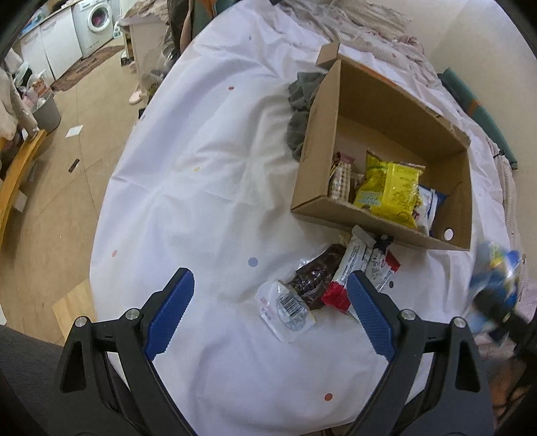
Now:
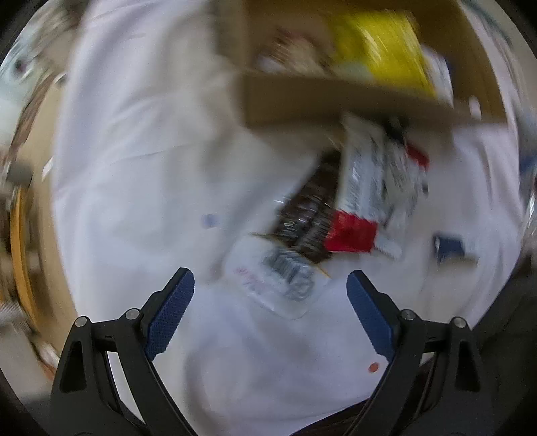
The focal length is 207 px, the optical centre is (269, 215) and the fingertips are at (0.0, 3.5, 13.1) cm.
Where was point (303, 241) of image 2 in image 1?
[307, 294]
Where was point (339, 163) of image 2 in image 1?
[343, 255]
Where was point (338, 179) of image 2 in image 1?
[340, 264]
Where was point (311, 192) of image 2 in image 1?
[321, 267]
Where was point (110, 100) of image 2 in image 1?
[197, 133]
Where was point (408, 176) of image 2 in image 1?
[381, 272]
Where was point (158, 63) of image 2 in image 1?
[244, 127]
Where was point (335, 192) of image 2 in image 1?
[336, 271]
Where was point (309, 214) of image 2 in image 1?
[316, 279]
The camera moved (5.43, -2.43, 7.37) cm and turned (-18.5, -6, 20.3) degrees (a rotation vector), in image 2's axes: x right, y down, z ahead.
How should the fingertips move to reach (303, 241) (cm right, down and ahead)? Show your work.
Same point in image 1: (307, 294)
Lens distortion: too large to triangulate
Depth ≈ 13.9 cm
Right of the camera = (x − centre x) × depth ÷ focal length = (303 − 269) × 13.9 ÷ 207 = 2.3 cm
Down from the camera = (y − centre y) × depth ÷ focal length = (241 − 215) × 13.9 ÷ 207 = 1.7 cm
Offset = (right, down, depth) − fingertips = (2.3, 1.7, 13.9) − (0.0, 3.5, 13.1) = (2.3, -1.8, 0.8) cm
Between the fingers? maybe
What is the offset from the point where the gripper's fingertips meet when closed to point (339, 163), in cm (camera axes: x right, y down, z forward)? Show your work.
Same point in image 1: (343, 255)
Lens distortion: too large to triangulate
Depth ≈ 14.4 cm
Right of the camera ≈ 5.2 cm
Down from the camera ≈ -3.8 cm
Offset = (right, down, depth) − fingertips = (5.2, -3.8, 14.4) − (0.0, 3.5, 13.1) = (5.2, -7.3, 1.3) cm
Between the fingers? no
